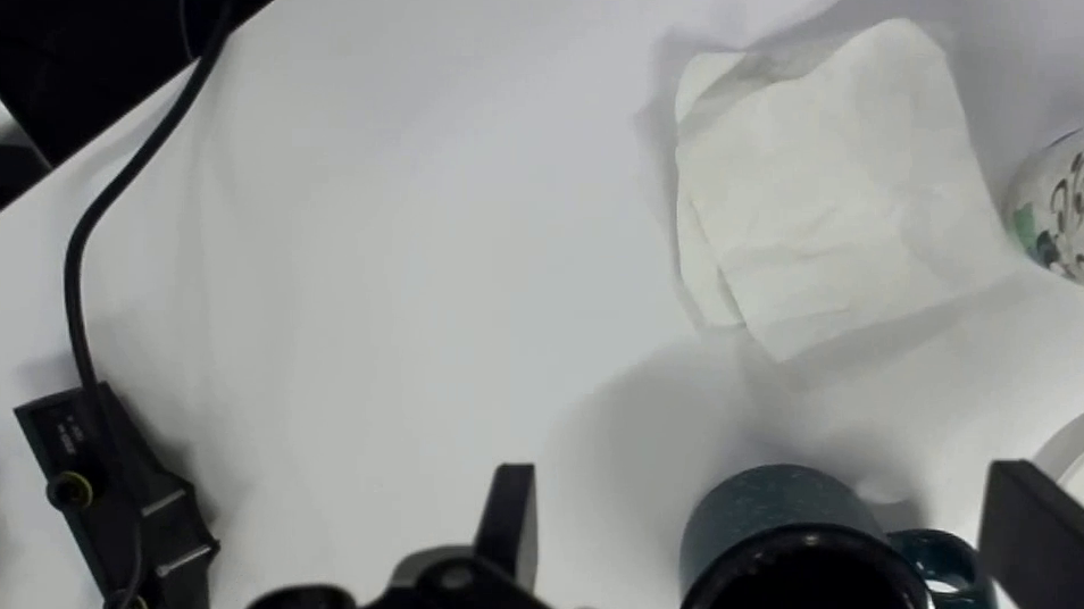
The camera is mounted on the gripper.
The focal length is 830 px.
Find the true width of the napkin. [millimeters] No need to be exact. Format: JSON

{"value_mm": 125}

At what distance from the camera does the napkin appear in millimeters? No need to be exact. Format: JSON

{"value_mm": 361}

what is distance of the dark green mug to the camera
[millimeters] No need to be exact. Format: JSON

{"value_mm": 338}

